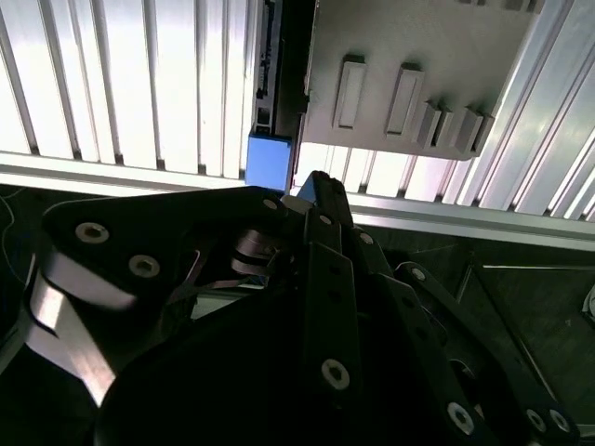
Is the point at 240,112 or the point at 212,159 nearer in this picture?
the point at 240,112

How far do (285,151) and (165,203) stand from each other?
9.1cm

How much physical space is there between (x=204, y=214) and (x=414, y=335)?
2.38 inches

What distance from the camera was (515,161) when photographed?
0.348 metres

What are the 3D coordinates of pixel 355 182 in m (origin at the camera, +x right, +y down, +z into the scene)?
(0.058, -0.038, 0.364)

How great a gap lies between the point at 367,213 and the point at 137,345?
13.04 inches

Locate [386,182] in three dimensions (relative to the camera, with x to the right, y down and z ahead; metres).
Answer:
(0.089, -0.038, 0.364)

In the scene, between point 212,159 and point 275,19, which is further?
point 212,159

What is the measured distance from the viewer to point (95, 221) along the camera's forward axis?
8.0 cm

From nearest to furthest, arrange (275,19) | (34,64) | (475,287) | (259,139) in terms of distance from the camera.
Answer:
(275,19) < (259,139) < (34,64) < (475,287)

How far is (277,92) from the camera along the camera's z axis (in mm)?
166

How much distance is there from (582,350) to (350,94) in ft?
6.224

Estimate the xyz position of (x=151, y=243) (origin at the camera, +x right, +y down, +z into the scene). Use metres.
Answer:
(-0.032, 0.005, 0.082)

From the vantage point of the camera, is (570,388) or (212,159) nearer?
(212,159)

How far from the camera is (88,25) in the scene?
0.289 meters

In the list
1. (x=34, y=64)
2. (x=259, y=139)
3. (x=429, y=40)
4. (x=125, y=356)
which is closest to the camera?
(x=125, y=356)

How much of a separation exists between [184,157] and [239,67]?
0.331 ft

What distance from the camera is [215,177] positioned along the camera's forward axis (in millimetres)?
363

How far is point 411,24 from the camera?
27.9cm

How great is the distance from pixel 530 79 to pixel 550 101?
0.030m

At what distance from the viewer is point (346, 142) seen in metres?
0.332

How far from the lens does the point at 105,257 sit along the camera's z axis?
73 millimetres

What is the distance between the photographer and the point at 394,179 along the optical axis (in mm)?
362
